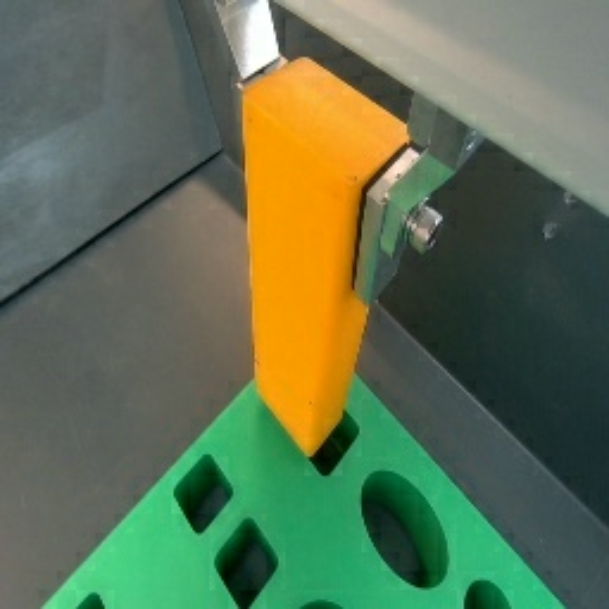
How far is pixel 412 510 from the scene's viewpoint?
0.24m

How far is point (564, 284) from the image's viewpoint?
0.781 ft

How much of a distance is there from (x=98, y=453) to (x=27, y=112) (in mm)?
246

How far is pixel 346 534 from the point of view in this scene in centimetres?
20.8

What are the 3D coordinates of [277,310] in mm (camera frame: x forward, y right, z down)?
(163, -9, 2)

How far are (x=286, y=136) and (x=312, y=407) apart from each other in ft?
0.34

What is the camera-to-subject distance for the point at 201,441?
22.9cm

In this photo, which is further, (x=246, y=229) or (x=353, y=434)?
(x=246, y=229)

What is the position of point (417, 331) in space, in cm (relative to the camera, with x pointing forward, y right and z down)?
(32.3, 10.4, 1.8)

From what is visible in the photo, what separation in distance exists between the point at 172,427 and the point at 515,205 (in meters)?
0.27

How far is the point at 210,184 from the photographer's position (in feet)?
1.34

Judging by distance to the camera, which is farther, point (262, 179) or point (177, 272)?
point (177, 272)

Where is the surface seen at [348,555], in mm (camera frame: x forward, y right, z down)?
(204, 28, 104)

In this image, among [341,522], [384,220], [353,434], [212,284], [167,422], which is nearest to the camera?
[384,220]

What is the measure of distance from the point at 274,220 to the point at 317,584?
15.0 centimetres

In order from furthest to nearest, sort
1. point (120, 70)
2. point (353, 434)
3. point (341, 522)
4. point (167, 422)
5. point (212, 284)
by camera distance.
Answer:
1. point (120, 70)
2. point (212, 284)
3. point (167, 422)
4. point (353, 434)
5. point (341, 522)

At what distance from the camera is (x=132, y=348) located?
1.026ft

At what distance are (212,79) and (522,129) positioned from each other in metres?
0.40

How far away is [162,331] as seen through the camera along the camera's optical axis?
12.64 inches

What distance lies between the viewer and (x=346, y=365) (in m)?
0.18

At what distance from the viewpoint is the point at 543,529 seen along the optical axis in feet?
0.85

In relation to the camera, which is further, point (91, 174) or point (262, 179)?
point (91, 174)

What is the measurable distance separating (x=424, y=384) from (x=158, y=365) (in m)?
0.22
